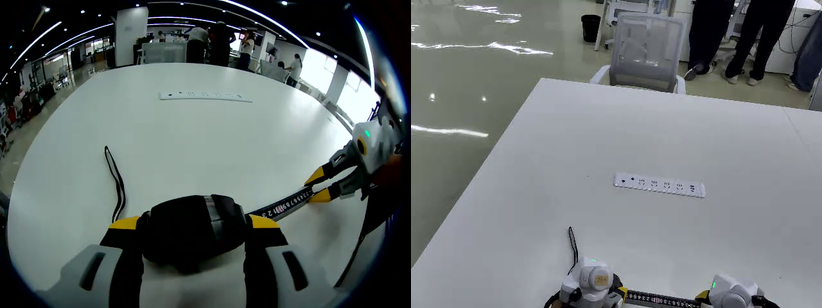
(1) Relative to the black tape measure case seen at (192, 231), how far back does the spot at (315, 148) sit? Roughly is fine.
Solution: 23 cm
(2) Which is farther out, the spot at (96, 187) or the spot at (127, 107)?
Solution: the spot at (127, 107)
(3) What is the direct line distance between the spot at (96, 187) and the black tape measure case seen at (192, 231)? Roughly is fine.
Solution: 16 cm
